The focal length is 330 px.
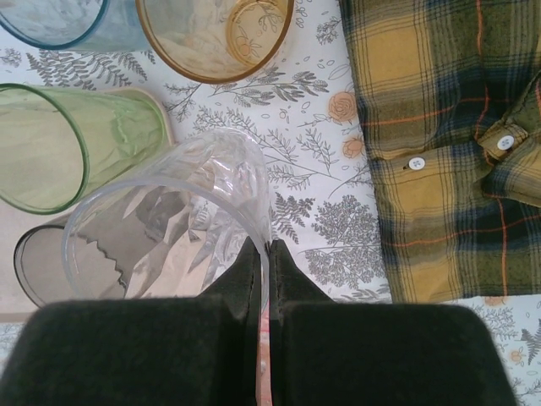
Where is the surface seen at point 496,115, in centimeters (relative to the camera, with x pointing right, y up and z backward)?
(17.4, 6.7, -25.6)

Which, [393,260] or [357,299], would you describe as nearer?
[393,260]

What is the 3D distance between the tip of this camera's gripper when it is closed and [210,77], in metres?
0.097

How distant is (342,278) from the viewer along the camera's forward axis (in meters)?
0.364

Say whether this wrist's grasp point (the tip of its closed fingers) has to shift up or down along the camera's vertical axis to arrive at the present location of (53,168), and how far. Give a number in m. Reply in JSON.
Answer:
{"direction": "up", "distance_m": 0.040}

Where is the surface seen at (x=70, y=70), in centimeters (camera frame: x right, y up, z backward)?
(-20.3, 13.2, -33.1)

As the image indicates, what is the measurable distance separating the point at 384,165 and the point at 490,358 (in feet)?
0.888

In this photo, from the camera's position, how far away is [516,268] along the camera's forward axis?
30.1 cm

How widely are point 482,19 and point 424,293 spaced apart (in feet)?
0.787

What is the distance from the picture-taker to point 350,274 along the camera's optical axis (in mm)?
361

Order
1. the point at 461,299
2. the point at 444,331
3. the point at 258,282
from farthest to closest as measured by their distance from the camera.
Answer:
the point at 461,299
the point at 258,282
the point at 444,331

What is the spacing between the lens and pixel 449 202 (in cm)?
28.3

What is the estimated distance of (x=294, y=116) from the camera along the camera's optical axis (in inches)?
12.38

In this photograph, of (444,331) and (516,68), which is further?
(516,68)

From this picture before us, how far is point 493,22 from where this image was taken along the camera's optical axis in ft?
0.788

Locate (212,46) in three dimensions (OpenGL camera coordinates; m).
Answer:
(-0.055, 0.142, -0.303)

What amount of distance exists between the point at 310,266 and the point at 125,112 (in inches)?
9.28

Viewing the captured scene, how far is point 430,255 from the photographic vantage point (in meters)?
0.308

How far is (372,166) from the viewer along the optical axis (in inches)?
11.68

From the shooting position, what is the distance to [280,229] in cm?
35.5

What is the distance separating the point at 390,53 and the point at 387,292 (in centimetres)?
24.1

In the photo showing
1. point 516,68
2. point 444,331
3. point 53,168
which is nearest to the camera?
point 444,331

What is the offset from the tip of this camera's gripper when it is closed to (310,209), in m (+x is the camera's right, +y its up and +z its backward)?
(0.041, 0.011, -0.193)

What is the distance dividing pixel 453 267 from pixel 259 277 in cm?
29.1

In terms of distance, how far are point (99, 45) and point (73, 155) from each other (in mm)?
69

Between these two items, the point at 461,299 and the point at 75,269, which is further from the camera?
the point at 461,299

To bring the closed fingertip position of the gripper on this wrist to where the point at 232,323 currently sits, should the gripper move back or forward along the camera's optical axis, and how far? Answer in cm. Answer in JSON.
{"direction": "back", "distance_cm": 10.6}
